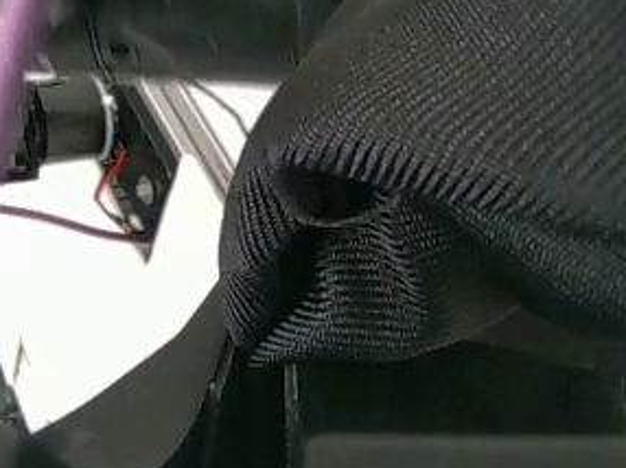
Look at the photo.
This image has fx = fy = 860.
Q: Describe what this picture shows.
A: A close-up of bunched black ribbed fabric fills much of the view, with a bright white surface, a red wire and some dark equipment on the left.
Q: What is the depth value of the point @ (574, 82) (cm)?
A: Somewhere near 8.2 centimetres.
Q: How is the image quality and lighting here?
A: The picture is somewhat soft, with the white area on the left overexposed and the lower right quite dark.
Q: Is the gap between the camera and point (379, 333) smaller than 20 centimetres?
A: yes
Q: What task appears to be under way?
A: The robot may be handling a piece of black fabric, but the exact task isn't clear from this view.
Q: Give me the depth of point (215, 156). Use cm.
A: Close to 52.2 centimetres.
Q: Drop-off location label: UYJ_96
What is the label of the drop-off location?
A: The drop-off location is labelled UYJ_96.
